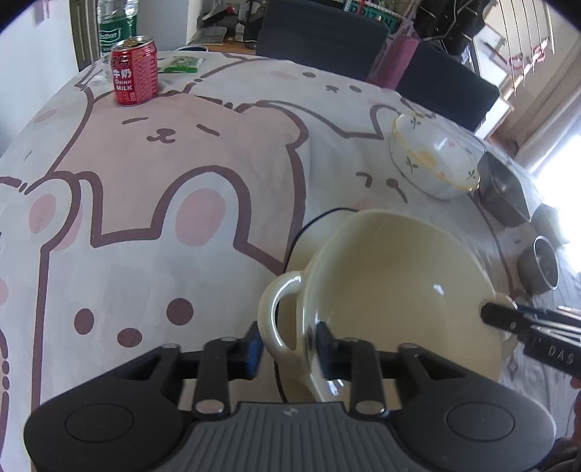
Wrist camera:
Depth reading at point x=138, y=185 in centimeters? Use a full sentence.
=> The range from the camera to point x=138, y=185 is 23.1 cm.
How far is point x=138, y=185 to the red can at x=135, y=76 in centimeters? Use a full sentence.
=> The distance of point x=138, y=185 from the red can at x=135, y=76 is about 17.4 cm.
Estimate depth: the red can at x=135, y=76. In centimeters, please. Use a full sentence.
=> The camera sees the red can at x=135, y=76 at a depth of 24.5 cm.
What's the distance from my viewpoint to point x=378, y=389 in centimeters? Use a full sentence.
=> The range from the camera to point x=378, y=389 is 6.7 cm.
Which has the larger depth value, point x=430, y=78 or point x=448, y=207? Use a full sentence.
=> Between point x=448, y=207 and point x=430, y=78, the one that lies farther from the camera is point x=430, y=78.
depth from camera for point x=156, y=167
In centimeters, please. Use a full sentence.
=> Point x=156, y=167 is at a depth of 24.4 cm.
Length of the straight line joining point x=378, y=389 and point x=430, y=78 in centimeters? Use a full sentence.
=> A string stretched from point x=378, y=389 to point x=430, y=78 would measure 110.6 cm.
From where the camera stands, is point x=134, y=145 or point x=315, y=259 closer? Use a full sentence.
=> When point x=134, y=145 and point x=315, y=259 are compared by distance to the camera, the closer is point x=315, y=259.
